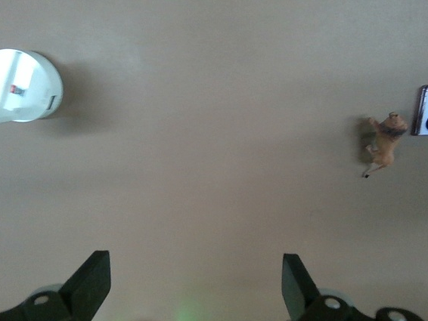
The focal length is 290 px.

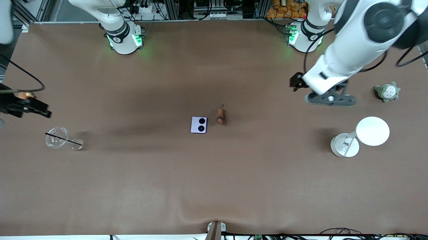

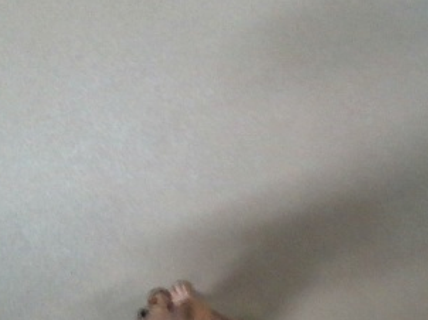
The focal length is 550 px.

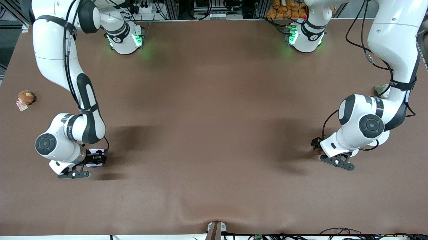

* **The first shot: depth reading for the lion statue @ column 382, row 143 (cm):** 48
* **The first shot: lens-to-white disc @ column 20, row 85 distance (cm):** 48
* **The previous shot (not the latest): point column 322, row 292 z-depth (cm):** 24
